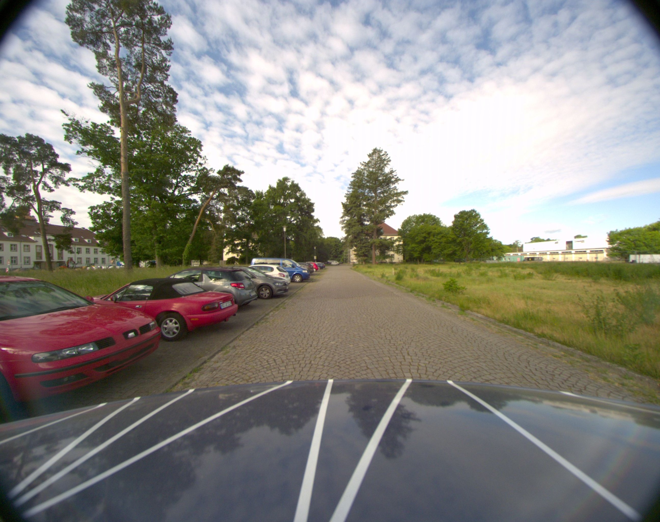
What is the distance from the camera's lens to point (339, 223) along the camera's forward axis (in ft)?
209

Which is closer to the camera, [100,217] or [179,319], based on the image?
[179,319]

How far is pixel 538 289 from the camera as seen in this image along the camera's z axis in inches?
463

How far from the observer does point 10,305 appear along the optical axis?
12.1 feet

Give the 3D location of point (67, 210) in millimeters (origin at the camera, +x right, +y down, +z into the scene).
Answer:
(-43333, -8653, 38115)

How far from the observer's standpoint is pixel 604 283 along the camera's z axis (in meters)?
13.0

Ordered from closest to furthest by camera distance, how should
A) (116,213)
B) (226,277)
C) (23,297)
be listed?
(23,297), (226,277), (116,213)

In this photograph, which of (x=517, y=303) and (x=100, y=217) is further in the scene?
(x=100, y=217)

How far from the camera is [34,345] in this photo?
2.58 metres

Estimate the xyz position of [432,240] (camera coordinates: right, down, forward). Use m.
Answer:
(25.16, -5.62, 57.39)

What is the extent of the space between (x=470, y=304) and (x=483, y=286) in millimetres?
7813

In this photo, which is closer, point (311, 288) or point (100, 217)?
point (311, 288)

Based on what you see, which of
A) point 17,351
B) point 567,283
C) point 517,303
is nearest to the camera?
point 17,351

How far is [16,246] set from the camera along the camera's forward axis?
69647 millimetres

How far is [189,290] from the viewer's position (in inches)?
227

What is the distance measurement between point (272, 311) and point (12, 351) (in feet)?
19.7

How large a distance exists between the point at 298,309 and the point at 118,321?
5420 millimetres

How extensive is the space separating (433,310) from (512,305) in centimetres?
257

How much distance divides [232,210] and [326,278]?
28803 millimetres

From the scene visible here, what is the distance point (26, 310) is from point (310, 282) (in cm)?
1638

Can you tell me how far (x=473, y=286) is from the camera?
13838mm

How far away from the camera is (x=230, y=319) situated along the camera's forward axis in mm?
5443

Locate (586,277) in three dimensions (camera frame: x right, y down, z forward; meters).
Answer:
(17.06, 0.92, 15.51)
